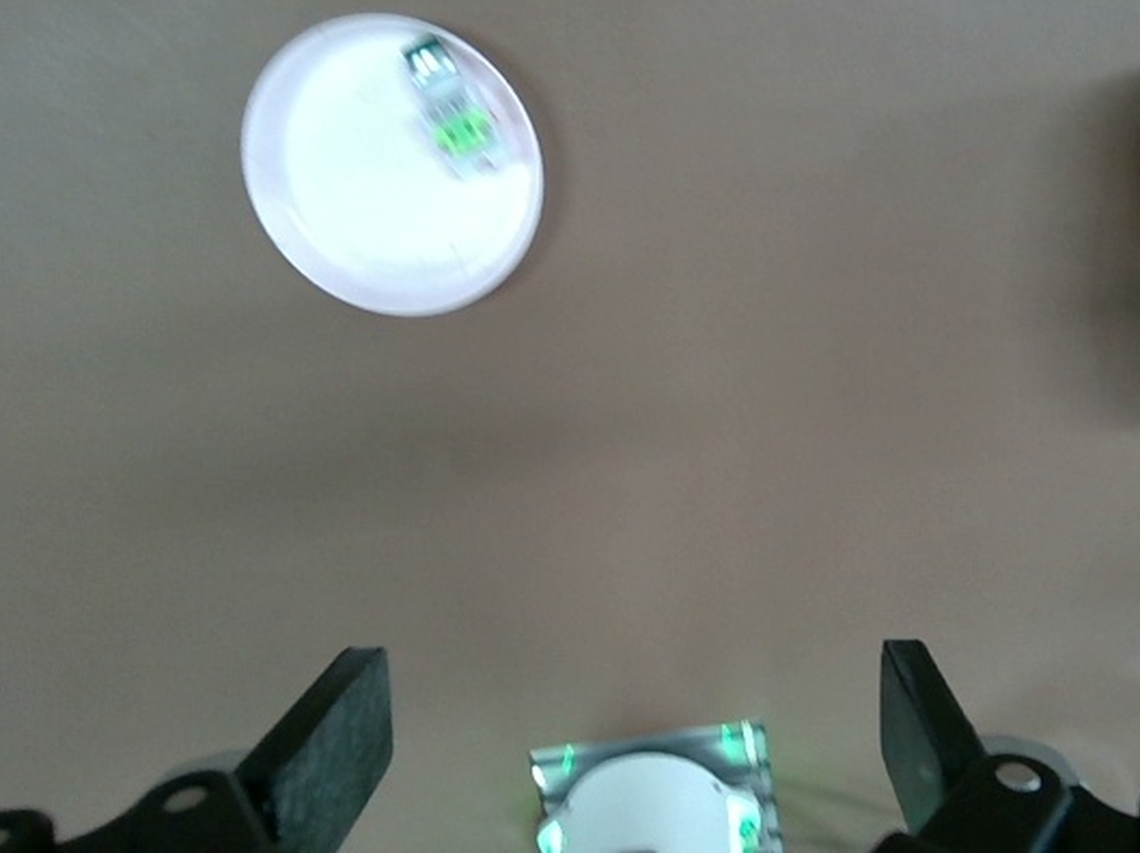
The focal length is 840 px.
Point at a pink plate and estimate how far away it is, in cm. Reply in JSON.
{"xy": [365, 231], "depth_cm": 55.0}
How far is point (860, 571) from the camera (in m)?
0.646
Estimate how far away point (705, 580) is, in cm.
64.3
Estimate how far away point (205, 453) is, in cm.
59.6
